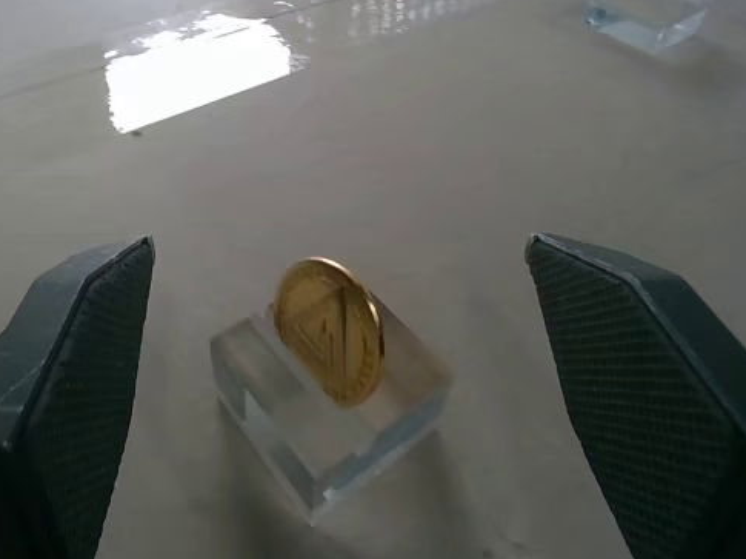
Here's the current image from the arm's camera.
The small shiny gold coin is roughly 25mm across.
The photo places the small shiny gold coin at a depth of 106mm.
